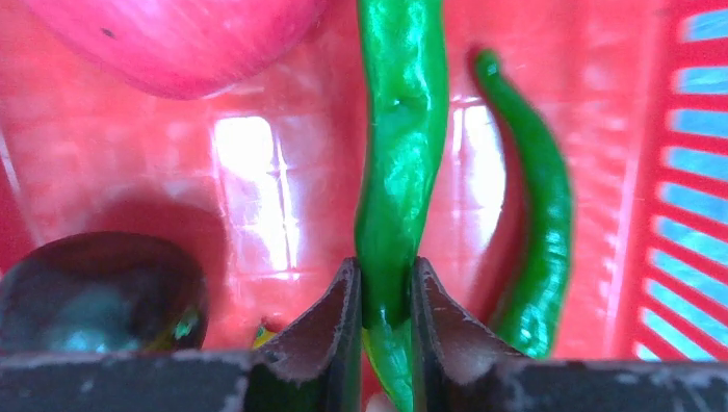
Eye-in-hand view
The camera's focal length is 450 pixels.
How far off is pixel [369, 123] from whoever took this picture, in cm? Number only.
11.8
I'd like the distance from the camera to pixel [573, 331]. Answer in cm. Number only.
20.0
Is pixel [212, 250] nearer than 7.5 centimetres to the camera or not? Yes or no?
No
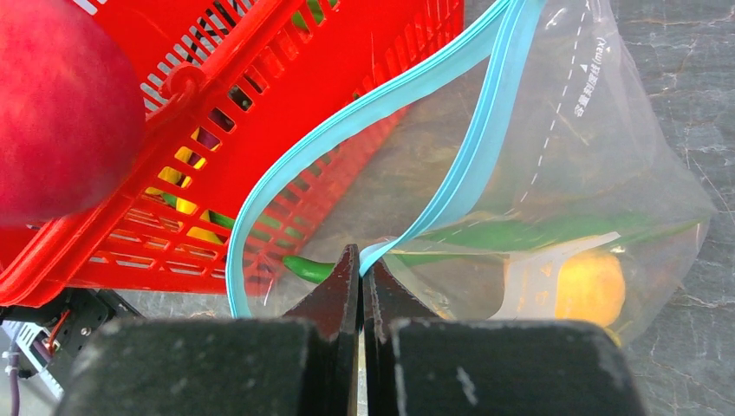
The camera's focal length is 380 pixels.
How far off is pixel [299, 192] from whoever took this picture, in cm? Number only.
37.0
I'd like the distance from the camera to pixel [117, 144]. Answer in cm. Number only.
15.2
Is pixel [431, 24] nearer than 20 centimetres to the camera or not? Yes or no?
No
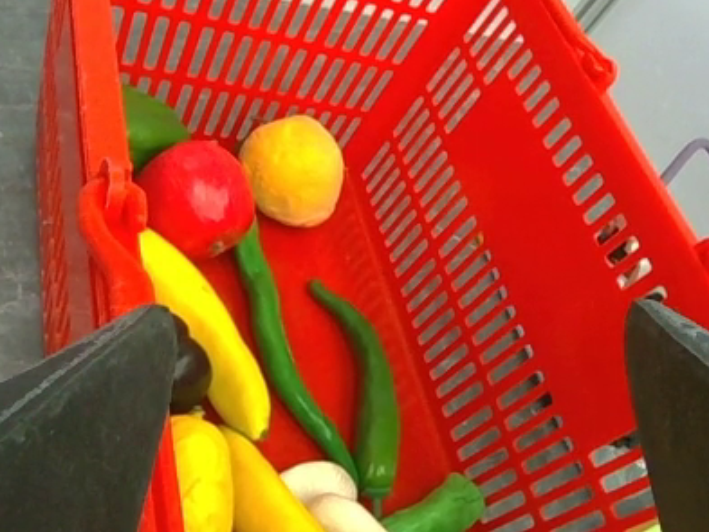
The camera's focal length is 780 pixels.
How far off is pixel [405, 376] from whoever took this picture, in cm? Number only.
56.5
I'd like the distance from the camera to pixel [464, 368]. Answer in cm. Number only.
55.5
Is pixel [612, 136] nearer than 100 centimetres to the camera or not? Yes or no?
Yes
